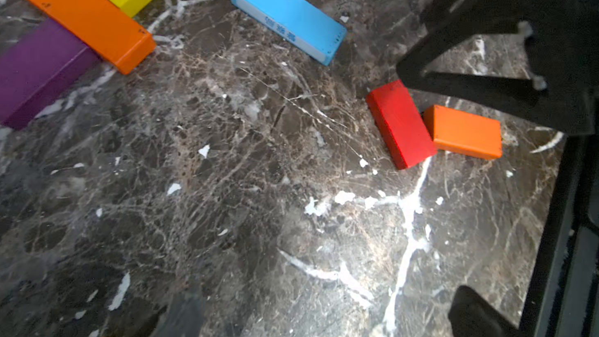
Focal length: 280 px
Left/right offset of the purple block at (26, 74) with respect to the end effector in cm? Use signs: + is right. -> -16.8
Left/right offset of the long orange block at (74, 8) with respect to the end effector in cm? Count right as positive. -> -15.3
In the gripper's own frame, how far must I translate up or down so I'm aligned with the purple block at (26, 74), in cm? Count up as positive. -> 4.9
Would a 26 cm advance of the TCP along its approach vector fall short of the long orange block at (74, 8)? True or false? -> False.
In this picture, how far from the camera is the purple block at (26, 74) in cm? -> 15.7
